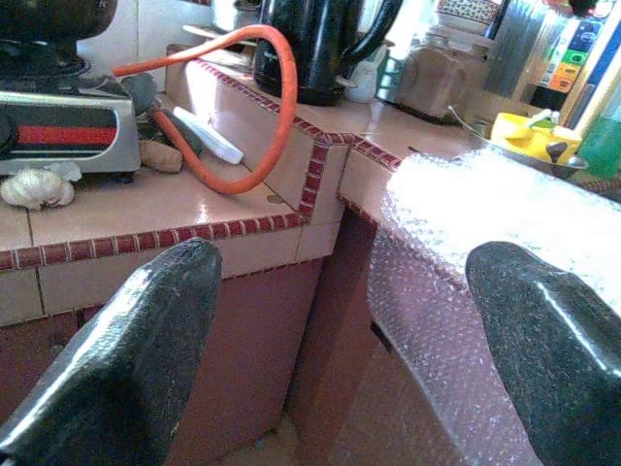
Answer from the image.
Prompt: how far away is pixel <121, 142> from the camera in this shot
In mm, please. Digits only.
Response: 443

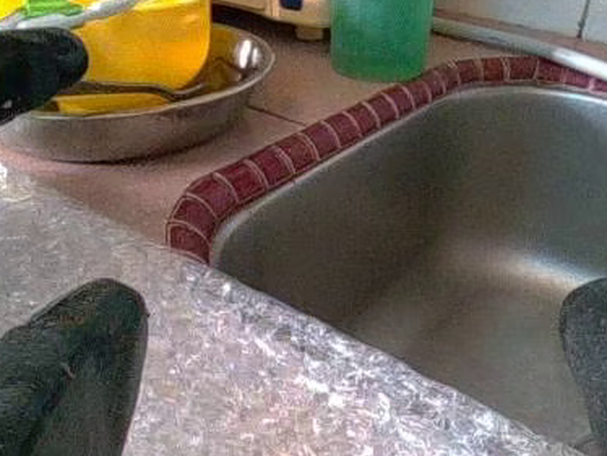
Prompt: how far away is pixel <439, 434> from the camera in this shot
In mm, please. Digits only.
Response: 137

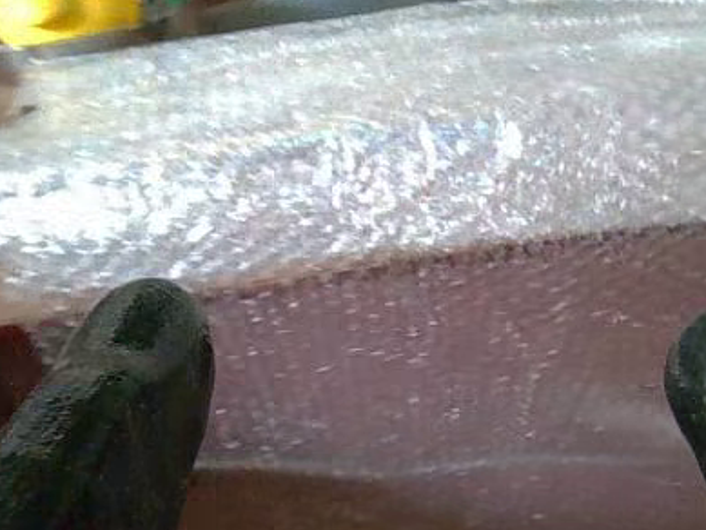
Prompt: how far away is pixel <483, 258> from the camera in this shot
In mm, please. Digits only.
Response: 376

